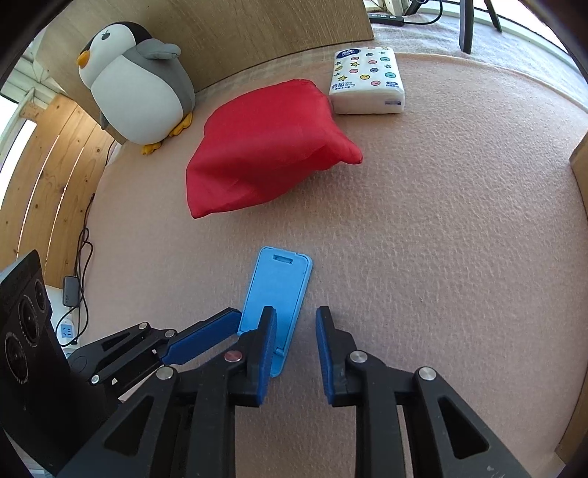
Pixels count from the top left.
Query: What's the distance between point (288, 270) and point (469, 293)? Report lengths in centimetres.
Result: 10.6
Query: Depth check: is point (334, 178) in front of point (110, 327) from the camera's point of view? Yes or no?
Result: Yes.
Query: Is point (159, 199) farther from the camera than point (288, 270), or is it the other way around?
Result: point (159, 199)
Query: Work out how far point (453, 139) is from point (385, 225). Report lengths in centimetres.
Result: 8.5
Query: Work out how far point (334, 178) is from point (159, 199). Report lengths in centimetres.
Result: 20.0
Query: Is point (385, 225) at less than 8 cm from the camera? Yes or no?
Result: No.
